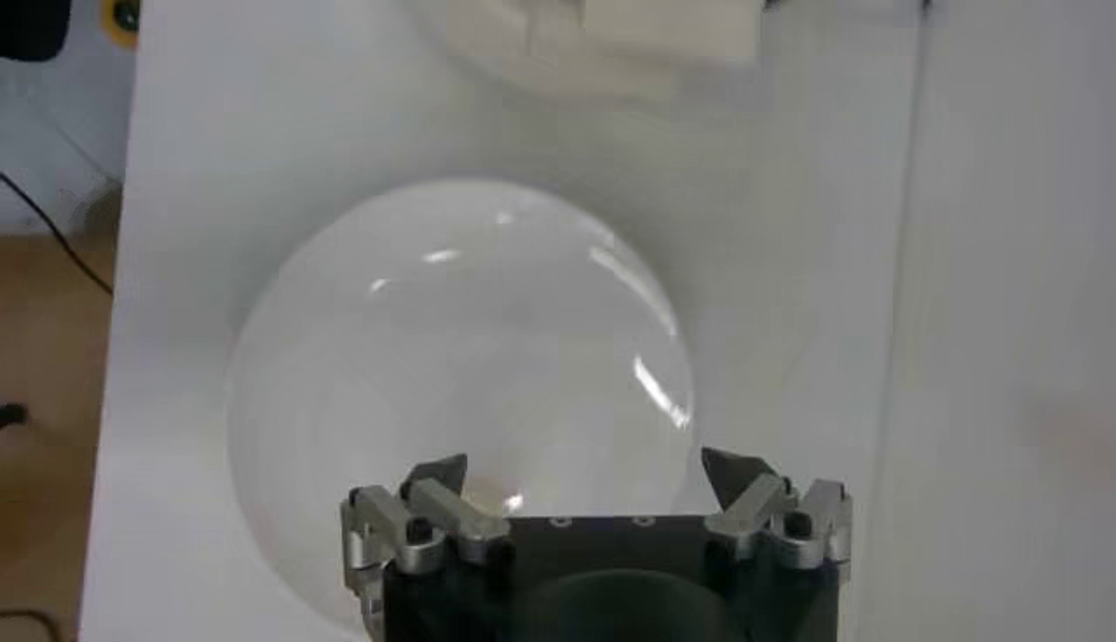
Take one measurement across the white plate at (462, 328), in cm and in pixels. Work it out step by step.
Actual size ≈ 30.5 cm
Edge pixels: (229, 464), (666, 300)
Apparent size = √((666 − 229)² + (464 − 300)²) = 467 px
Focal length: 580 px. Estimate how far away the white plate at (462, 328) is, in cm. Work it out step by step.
Distance = focal length × actual size / apparent size = 580 × 30.5 / 467 = 37.9 cm
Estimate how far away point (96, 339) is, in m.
0.959
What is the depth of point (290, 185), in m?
0.369
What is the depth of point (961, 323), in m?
0.456
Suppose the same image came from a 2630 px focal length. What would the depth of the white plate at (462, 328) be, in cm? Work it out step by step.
Distance = focal length × actual size / apparent size = 2630 × 30.5 / 467 = 171.8 cm
